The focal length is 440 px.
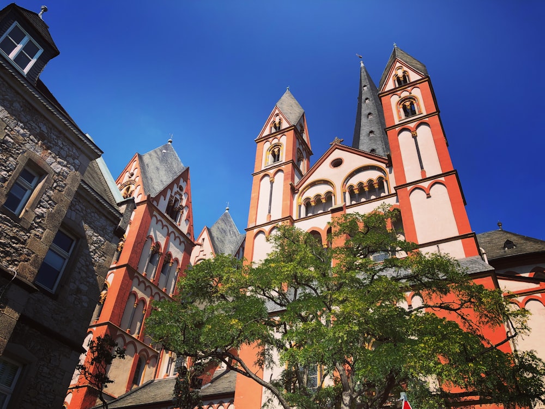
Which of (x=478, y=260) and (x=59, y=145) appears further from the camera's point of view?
(x=478, y=260)

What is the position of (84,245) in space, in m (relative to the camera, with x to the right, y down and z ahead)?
(-4.90, 1.06, 11.50)

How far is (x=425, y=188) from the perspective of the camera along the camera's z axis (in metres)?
18.7

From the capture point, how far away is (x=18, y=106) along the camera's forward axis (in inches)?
391

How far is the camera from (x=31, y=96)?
10.1 m

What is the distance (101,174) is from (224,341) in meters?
6.84

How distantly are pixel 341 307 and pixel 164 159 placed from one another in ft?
95.3

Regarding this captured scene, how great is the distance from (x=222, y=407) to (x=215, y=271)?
694 centimetres

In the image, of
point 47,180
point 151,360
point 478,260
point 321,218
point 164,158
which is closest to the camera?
point 47,180

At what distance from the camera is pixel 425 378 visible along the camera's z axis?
460 inches

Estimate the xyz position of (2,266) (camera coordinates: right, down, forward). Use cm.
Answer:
(-519, 119, 848)

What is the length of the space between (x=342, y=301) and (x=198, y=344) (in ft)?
14.0

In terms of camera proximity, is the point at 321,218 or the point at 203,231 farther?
the point at 203,231

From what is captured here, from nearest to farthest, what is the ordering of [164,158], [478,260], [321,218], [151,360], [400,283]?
1. [400,283]
2. [478,260]
3. [321,218]
4. [151,360]
5. [164,158]

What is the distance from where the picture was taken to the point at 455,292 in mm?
13477

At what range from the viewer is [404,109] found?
910 inches

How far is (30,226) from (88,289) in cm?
271

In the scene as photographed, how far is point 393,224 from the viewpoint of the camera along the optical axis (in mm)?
19078

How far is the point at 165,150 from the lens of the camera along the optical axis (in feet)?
125

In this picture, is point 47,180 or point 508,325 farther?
point 508,325

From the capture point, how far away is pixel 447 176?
1856 centimetres

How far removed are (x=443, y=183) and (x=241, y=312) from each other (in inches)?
431

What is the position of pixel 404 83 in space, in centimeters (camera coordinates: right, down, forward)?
(731, -667, 2436)
